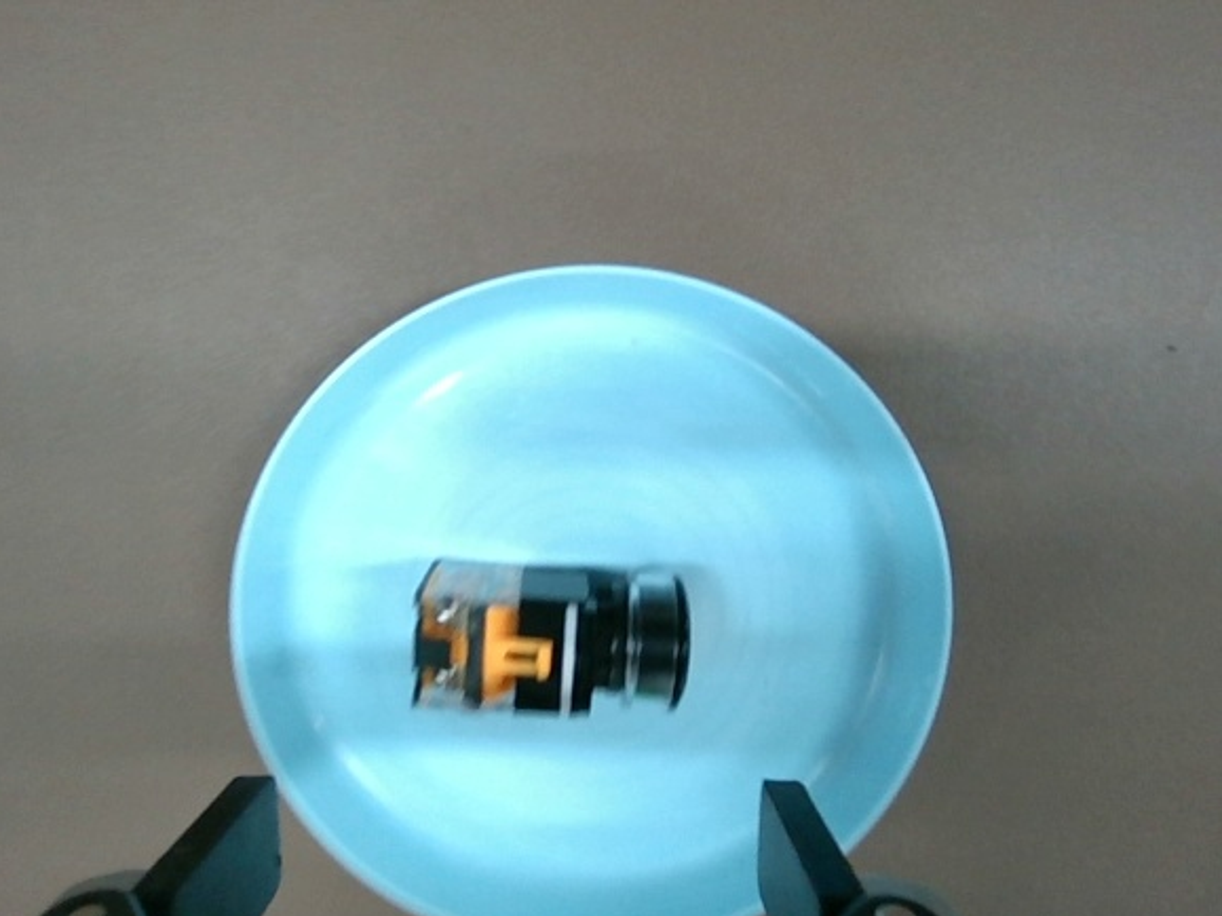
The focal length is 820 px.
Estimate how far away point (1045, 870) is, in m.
0.247
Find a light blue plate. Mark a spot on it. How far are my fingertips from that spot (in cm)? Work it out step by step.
Where the fingertips would meet: pixel (518, 824), depth ≈ 16.4 cm
Light blue plate: pixel (602, 416), depth ≈ 21.3 cm
Forward = object depth - fingertip depth = 21.3 - 16.4 = 4.9 cm
Right of the fingertips ≈ 1.9 cm
Down from the fingertips ≈ -8.8 cm
Total distance = √(forward² + right² + down²) = √(4.9² + 1.9² + (-8.8)²) = 10.2 cm
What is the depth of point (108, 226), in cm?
20.9
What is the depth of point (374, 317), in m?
0.214
